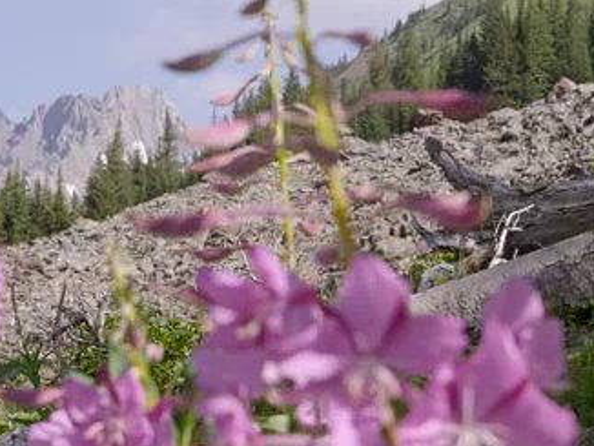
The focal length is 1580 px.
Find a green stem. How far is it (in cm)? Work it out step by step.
Position in the image: (281, 146)
Edges: (268, 13), (290, 268)
Size in the image = √((290 - 268)² + (268 - 13)²) = 256 px
Actual size ≈ 5.7 cm
Distance = focal length · actual size / size in the image = 1580 · 5.7 / 256 = 35.2 cm
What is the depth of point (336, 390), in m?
0.269
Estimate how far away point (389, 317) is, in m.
0.269
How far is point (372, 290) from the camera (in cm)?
26.9
